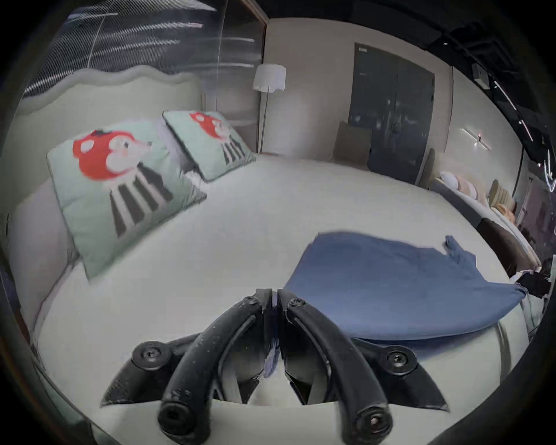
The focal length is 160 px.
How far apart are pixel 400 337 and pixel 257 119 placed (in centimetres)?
271.4

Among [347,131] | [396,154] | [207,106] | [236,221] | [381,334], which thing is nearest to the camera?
[381,334]

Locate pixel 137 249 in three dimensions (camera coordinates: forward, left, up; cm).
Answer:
(28.1, 31.9, -6.1)

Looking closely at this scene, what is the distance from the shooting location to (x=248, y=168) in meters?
0.794

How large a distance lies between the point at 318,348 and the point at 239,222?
36.5 centimetres

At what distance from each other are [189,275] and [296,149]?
2516 millimetres

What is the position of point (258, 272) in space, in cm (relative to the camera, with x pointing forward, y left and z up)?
(27.9, 3.5, -8.8)

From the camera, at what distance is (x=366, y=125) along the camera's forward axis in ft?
6.573

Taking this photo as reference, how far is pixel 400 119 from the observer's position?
177.7cm

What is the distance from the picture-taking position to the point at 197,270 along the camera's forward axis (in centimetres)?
26.7

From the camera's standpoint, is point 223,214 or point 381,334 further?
point 223,214

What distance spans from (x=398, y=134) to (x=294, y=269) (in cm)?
289.8

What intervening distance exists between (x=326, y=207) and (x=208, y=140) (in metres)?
0.571

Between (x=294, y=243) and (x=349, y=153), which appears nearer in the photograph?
(x=294, y=243)

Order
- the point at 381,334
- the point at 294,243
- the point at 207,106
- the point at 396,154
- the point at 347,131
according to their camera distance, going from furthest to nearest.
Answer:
the point at 396,154 > the point at 347,131 > the point at 207,106 > the point at 294,243 > the point at 381,334

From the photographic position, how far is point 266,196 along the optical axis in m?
0.530

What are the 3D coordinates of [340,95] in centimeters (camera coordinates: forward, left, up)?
(184.8, -90.9, 186.8)

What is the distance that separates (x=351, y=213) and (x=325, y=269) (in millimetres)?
269

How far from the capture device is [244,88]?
163.1cm

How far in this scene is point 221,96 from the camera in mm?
1300

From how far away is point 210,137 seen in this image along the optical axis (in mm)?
636

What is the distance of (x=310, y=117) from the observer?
211.5cm

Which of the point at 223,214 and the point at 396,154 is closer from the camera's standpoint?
the point at 223,214
